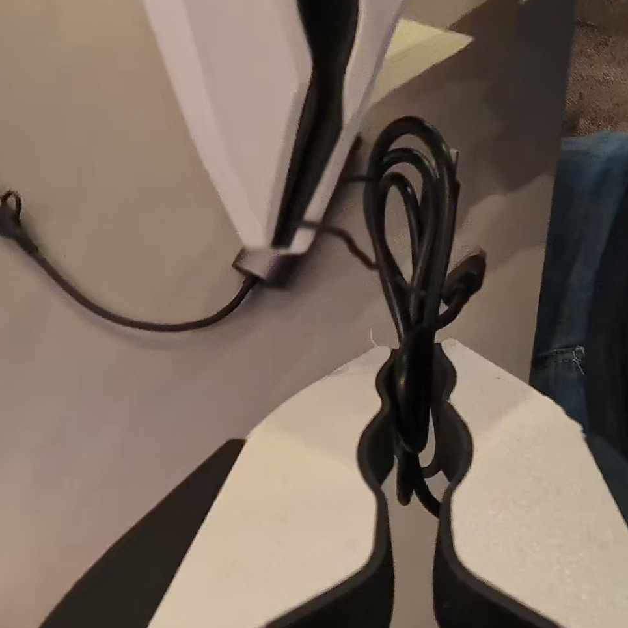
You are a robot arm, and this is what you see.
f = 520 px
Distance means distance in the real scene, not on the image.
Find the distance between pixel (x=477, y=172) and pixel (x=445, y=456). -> around 29.6 cm
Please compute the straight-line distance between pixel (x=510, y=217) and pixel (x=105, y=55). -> around 27.1 cm
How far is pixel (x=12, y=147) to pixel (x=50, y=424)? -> around 16.6 cm
